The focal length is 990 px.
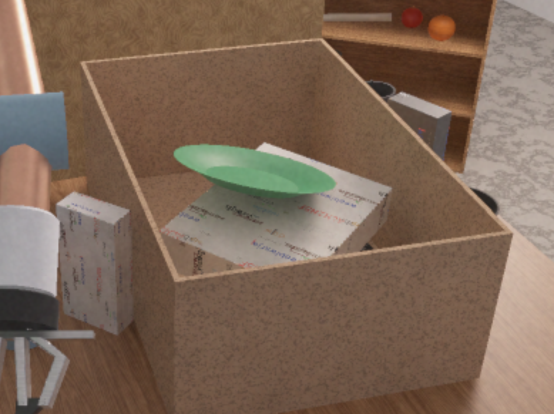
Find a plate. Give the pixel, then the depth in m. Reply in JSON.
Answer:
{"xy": [254, 171], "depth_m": 1.388}

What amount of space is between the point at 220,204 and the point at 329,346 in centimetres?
27.0

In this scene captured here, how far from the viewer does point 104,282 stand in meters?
1.270

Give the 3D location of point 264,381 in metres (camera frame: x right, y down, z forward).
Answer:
(-0.015, 0.207, 1.167)

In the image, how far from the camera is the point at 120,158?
4.206 ft

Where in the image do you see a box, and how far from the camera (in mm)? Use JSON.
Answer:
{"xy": [96, 262], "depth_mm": 1261}

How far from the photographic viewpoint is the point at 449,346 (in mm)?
1237

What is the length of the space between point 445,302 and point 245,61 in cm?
60.0

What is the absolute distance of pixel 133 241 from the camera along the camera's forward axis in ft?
4.161

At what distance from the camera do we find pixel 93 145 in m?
1.506

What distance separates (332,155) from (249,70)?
0.638 feet

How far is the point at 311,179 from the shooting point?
4.495 feet

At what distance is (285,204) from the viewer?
1.345 meters

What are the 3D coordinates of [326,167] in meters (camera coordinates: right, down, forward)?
(0.070, -0.056, 1.431)

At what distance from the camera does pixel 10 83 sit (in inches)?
30.25
